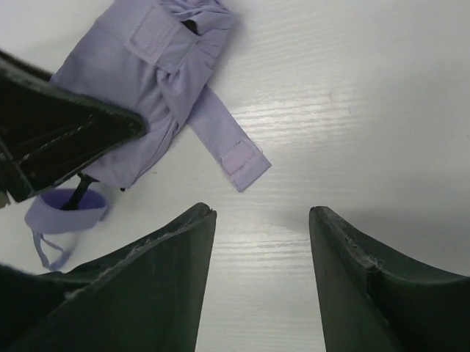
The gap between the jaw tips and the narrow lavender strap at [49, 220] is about 172 millimetres.
